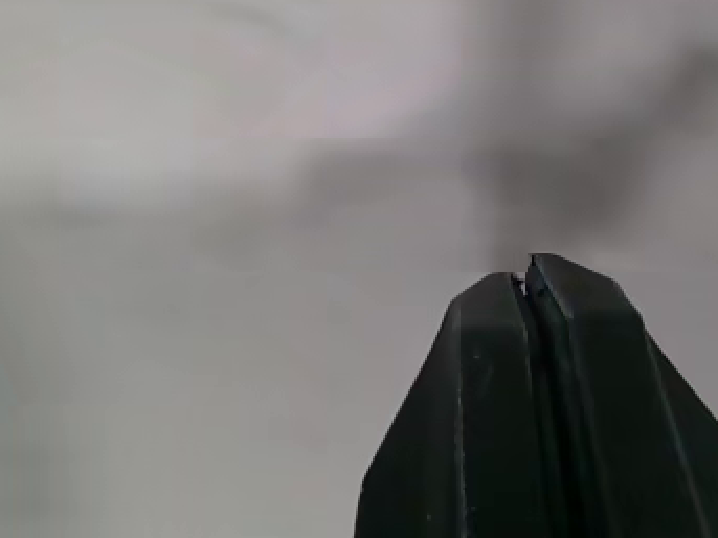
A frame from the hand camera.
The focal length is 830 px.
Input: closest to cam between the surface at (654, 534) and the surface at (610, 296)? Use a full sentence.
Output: Of the surface at (654, 534) and the surface at (610, 296), the lower depth value goes to the surface at (654, 534).
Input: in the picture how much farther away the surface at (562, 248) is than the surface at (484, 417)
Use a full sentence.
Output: Along the depth axis, the surface at (562, 248) lies beyond the surface at (484, 417) by 46 mm.
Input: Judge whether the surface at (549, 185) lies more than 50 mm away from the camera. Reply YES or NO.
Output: YES
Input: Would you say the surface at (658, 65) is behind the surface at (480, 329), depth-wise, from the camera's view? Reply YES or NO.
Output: YES
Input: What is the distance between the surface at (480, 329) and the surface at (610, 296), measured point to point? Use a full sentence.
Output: distance from the surface at (480, 329) to the surface at (610, 296) is roughly 14 mm
